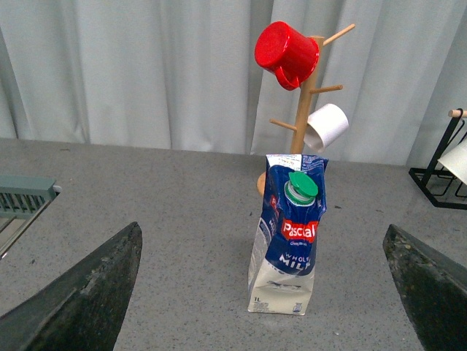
Centering the claw on the milk means moving it 45 millimeters right and 122 millimeters down.
